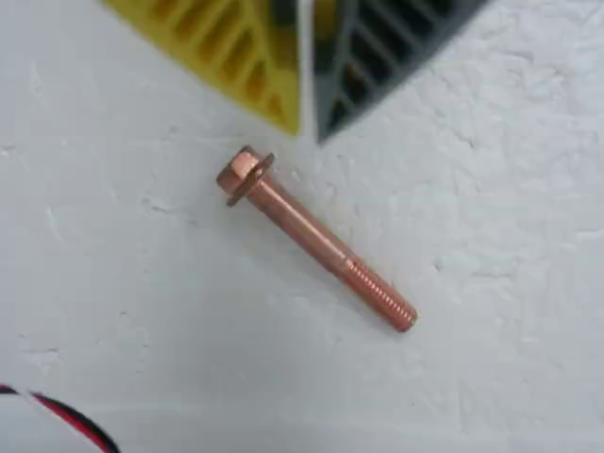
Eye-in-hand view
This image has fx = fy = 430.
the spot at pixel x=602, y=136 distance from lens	19.4 centimetres
